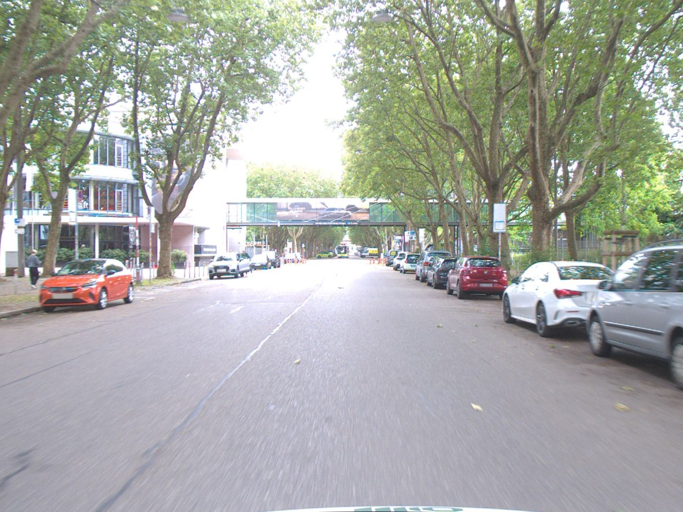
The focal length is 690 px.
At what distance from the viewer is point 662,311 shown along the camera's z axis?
8.64 meters

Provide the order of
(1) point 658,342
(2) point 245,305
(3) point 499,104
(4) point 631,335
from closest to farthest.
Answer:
(1) point 658,342, (4) point 631,335, (2) point 245,305, (3) point 499,104

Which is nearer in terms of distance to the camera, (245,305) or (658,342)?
(658,342)

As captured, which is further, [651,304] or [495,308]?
[495,308]

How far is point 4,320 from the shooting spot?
59.6ft

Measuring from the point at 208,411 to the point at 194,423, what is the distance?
39 cm

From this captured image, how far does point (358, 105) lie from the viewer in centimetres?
4355

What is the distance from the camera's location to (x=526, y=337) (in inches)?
517

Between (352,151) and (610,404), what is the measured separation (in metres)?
45.9

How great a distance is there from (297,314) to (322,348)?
6159 millimetres

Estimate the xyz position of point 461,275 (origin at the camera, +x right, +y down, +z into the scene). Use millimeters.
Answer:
(4281, 660, 24508)

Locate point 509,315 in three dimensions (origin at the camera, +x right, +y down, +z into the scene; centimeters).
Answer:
(397, 132, 1608)

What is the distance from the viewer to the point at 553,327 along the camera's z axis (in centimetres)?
1307

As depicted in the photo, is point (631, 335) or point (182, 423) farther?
point (631, 335)

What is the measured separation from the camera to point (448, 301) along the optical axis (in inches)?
906

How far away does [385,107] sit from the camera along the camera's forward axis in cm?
4152

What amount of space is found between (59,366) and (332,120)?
34458 millimetres

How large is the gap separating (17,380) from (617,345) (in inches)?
328

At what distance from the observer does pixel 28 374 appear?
9.03 metres

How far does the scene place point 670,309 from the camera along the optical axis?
8405 mm

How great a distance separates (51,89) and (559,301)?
94.7ft

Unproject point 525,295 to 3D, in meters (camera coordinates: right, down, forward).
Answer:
(3.95, 0.80, 14.61)

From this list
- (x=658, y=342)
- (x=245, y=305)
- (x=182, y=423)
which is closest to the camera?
(x=182, y=423)
